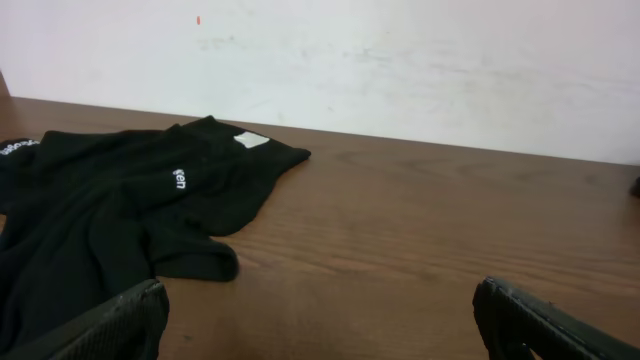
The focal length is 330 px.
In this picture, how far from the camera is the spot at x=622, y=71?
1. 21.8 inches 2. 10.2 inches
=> 1
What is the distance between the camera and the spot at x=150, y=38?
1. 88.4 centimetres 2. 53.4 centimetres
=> 2
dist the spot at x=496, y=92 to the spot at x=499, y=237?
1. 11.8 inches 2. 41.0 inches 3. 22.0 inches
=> 1
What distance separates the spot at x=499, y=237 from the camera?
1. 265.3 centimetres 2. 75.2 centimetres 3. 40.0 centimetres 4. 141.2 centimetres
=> 3
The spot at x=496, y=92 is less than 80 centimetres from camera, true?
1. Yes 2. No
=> 1
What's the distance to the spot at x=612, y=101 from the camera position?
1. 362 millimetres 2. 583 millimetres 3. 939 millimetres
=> 2
